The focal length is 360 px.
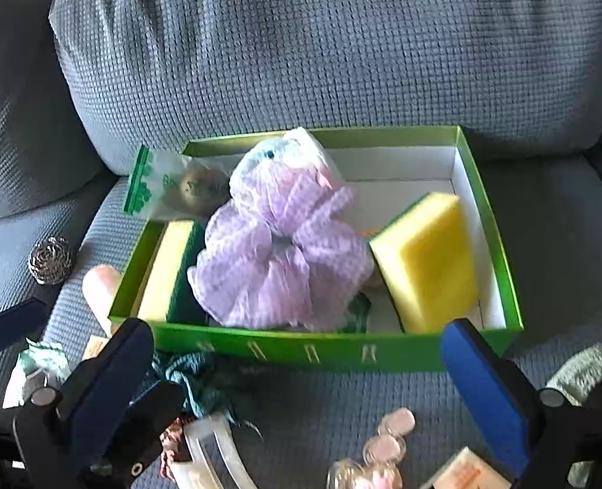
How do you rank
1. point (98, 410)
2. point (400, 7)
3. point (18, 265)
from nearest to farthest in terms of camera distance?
point (98, 410) < point (400, 7) < point (18, 265)

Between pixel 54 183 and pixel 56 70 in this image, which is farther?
pixel 54 183

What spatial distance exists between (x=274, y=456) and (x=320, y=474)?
3.4 centimetres

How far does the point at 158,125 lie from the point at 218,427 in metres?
0.28

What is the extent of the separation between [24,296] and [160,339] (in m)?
0.27

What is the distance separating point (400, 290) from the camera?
0.21 metres

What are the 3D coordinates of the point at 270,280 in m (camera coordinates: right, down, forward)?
(-0.018, 0.021, 0.207)

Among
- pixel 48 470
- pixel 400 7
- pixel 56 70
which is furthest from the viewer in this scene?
pixel 56 70

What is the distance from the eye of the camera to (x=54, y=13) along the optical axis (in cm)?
26.8

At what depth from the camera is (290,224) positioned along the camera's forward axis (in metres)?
0.23

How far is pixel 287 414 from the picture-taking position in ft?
0.76

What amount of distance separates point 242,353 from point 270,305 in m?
0.06

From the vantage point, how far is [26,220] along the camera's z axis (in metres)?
0.43

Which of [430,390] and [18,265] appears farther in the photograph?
[18,265]

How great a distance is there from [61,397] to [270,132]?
0.992ft

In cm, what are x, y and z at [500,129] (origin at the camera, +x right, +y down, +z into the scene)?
(19.6, -10.9, 29.6)

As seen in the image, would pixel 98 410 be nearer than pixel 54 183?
Yes

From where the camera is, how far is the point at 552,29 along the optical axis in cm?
22.5

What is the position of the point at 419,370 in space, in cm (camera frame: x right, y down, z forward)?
(8.3, 9.0, 23.2)

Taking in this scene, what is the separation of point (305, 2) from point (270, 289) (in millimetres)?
240

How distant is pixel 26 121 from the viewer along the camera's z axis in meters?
0.35

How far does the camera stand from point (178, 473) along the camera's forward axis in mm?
181

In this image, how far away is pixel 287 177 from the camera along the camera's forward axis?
23.7 centimetres
